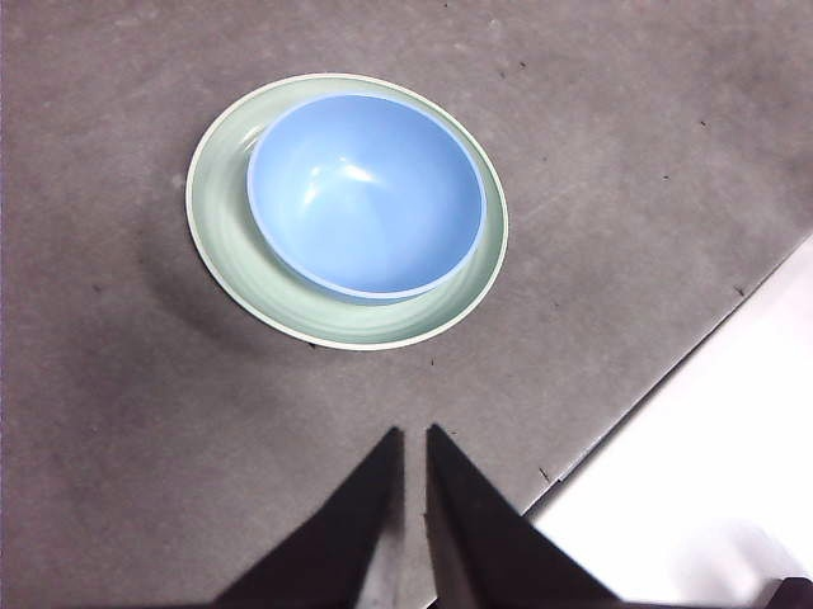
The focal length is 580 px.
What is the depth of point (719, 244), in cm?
44.9
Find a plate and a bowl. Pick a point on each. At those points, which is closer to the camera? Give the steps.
Plate: pixel (241, 260), depth ≈ 34.8 cm
Bowl: pixel (365, 193), depth ≈ 38.8 cm
Comparison: 34.8 < 38.8
Closer: plate
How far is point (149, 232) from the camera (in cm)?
34.9
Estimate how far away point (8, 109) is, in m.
0.359
